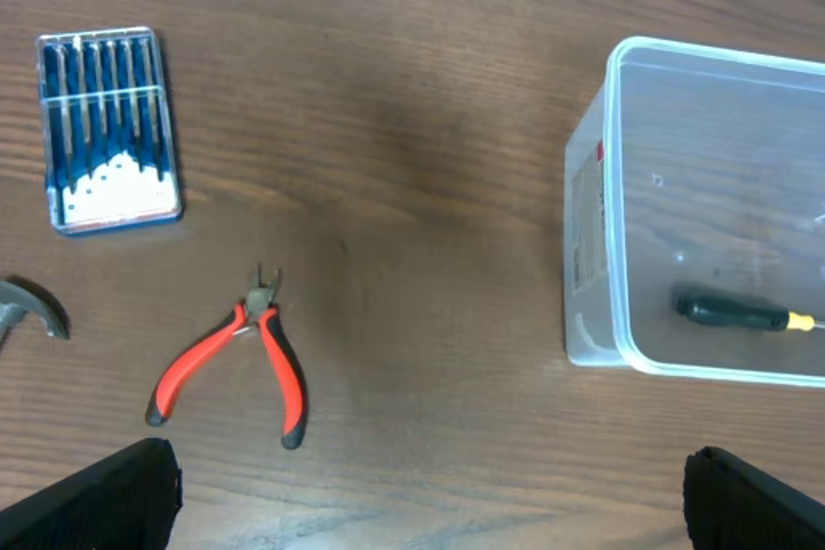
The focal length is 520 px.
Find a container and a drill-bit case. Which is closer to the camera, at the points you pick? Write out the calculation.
Container: pixel (755, 159), depth ≈ 38.8 cm
Drill-bit case: pixel (107, 138), depth ≈ 32.3 cm
Depths: 32.3 < 38.8
Answer: drill-bit case
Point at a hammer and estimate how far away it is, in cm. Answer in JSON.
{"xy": [5, 301], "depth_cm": 28.8}
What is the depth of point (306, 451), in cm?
30.2
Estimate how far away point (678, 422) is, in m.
0.34
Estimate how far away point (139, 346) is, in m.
0.30
